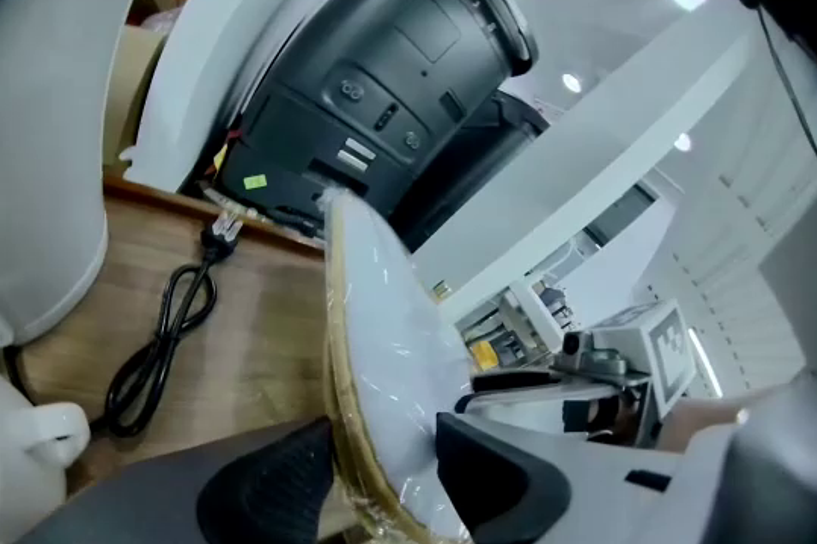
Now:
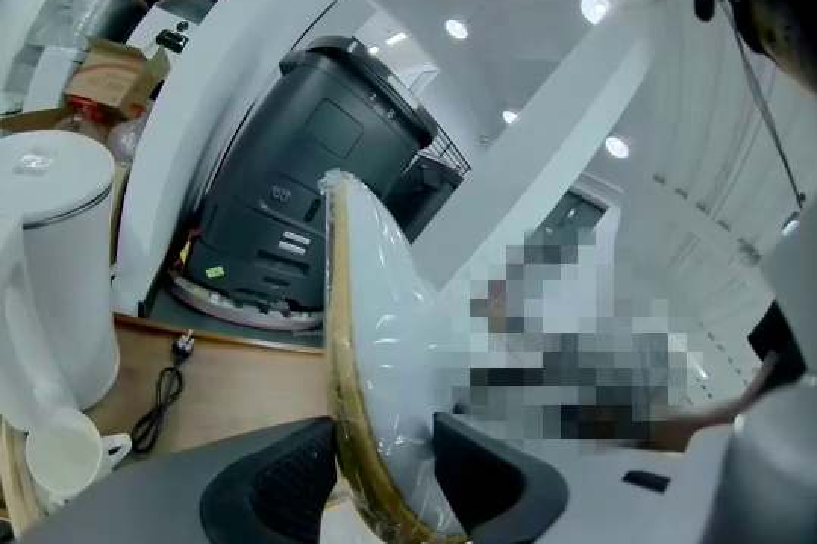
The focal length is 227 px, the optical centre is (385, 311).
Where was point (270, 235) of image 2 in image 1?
[329, 141]
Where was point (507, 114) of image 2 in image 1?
[567, 78]
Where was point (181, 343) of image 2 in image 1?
[217, 228]
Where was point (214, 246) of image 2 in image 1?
[258, 148]
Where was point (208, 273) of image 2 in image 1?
[246, 183]
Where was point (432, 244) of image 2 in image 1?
[519, 183]
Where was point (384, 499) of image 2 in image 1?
on the gripper
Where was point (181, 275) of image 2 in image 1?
[212, 185]
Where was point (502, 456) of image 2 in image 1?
on the gripper
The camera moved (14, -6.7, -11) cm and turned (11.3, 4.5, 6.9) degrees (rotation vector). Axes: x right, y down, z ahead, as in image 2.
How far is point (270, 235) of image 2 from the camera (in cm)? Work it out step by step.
Match in image 1: (329, 141)
Lens distortion: too large to triangulate
Depth by eye ≈ 66.9 cm
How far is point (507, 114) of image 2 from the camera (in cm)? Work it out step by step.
Match in image 1: (567, 78)
Lens distortion: too large to triangulate
Depth by eye ≈ 426.9 cm
